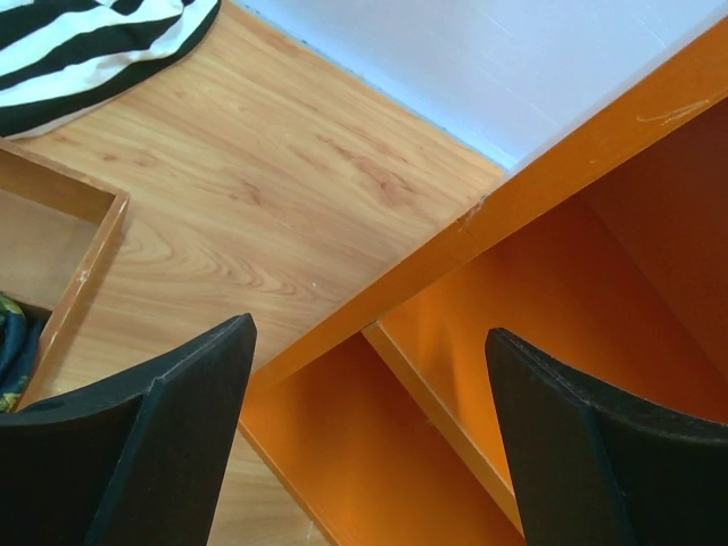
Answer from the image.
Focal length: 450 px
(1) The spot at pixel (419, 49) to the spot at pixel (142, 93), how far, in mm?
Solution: ~337 millimetres
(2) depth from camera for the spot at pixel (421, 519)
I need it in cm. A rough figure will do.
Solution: ~35 centimetres
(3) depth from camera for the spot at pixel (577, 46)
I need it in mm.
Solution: ~539 millimetres
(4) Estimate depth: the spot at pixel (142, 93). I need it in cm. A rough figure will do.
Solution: ~38 centimetres
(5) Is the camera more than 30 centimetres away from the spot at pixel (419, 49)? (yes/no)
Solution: yes
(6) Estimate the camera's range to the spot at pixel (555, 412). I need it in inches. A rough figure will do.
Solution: ~4 inches
